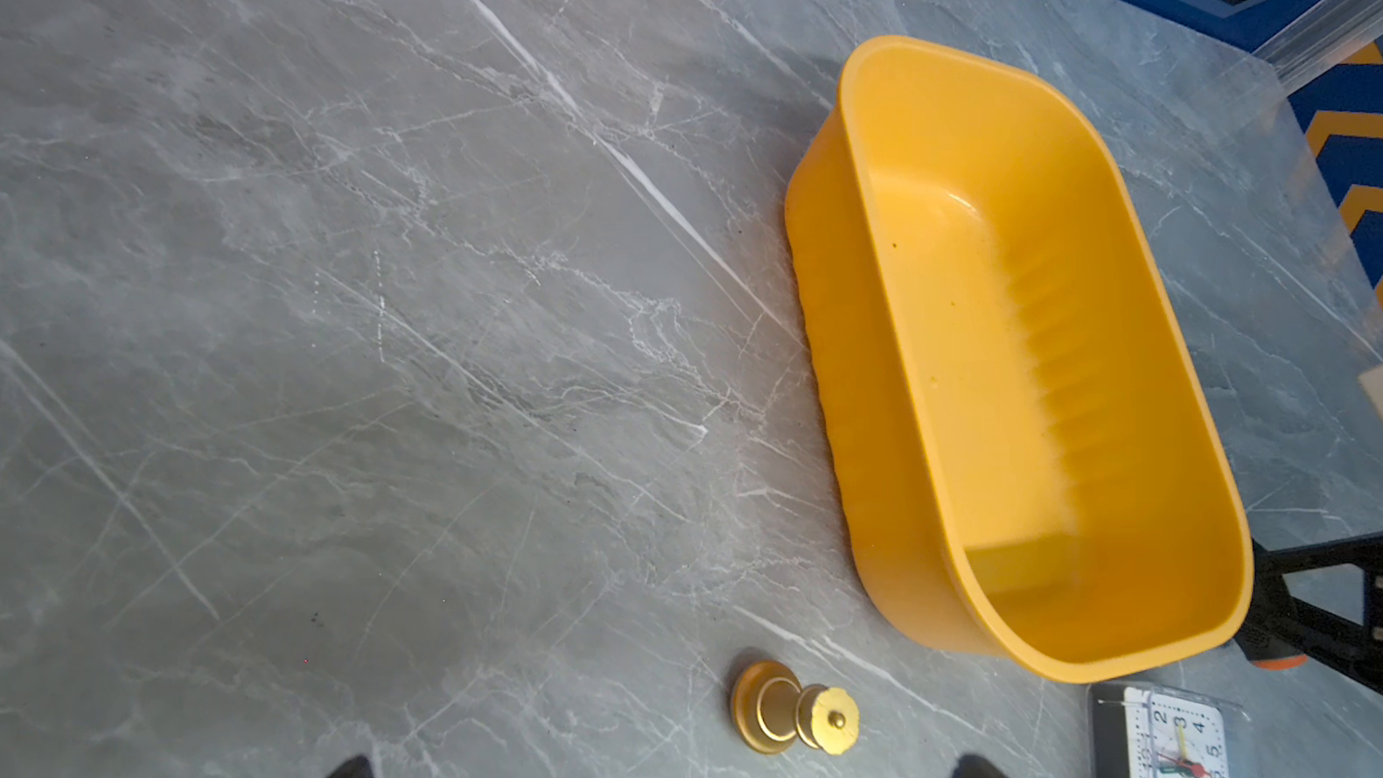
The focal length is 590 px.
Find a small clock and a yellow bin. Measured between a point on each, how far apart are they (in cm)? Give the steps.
Small clock: at (1174, 769), depth ≈ 25.2 cm
Yellow bin: at (1040, 496), depth ≈ 29.8 cm
Difference in the image plane ≈ 11.0 cm
Depth difference = 29.8 - 25.2 = 4.6 cm
Straight-line distance = √(difference in the image plane² + depth difference²) = √(11.0² + 4.6²) = 11.9 cm
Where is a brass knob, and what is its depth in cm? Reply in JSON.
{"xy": [778, 711], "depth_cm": 20.0}
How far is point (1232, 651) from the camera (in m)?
0.32
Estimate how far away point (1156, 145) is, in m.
0.45
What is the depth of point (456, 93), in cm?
24.2
